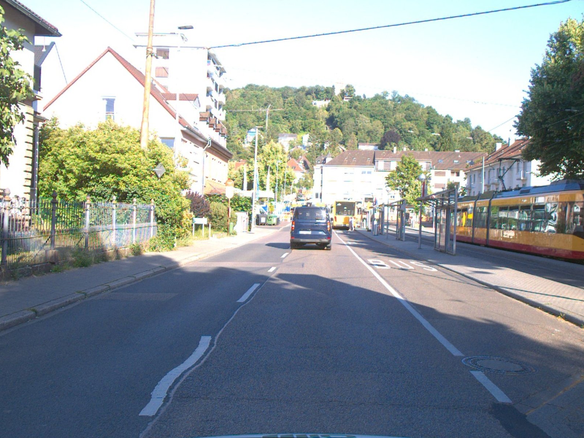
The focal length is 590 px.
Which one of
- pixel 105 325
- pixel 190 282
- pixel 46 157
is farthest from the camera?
pixel 46 157

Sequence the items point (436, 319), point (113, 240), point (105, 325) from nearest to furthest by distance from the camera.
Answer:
point (105, 325) → point (436, 319) → point (113, 240)

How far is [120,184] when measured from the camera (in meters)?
22.4

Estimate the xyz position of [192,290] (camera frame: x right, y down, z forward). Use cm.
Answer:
(-208, 143, 1226)

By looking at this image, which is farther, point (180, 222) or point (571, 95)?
point (571, 95)

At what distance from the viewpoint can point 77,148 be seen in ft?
75.2

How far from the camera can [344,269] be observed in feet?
58.3

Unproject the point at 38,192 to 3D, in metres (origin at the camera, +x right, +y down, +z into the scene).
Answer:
(-10.09, -1.00, 23.16)

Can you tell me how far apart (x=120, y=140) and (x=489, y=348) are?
17687 mm

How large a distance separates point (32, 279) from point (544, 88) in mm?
29739

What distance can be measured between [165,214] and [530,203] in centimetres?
1810

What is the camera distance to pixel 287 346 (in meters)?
7.16

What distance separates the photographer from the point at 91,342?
24.2 feet

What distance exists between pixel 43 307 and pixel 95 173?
1405cm

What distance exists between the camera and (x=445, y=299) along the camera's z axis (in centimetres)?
1189

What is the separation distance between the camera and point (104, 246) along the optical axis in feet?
54.7

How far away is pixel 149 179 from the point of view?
22.1 metres

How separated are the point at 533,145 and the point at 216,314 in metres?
33.8

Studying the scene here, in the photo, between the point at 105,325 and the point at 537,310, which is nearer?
the point at 105,325

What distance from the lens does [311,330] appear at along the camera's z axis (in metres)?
8.13

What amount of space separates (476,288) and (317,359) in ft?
28.2

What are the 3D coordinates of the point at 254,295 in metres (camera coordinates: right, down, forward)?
(-0.76, 1.44, 11.76)

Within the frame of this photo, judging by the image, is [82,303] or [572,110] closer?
[82,303]
